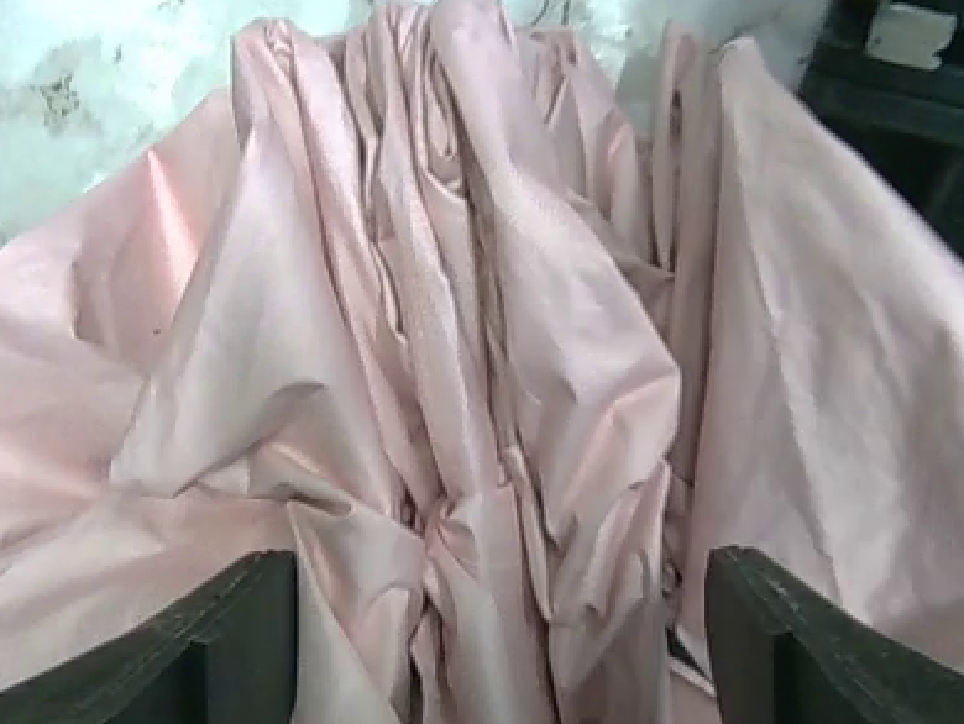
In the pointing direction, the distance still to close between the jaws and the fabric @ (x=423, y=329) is 31 mm.
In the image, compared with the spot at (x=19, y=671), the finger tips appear higher.
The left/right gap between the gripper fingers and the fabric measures 12 mm left.
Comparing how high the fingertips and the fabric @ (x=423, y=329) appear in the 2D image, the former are lower.
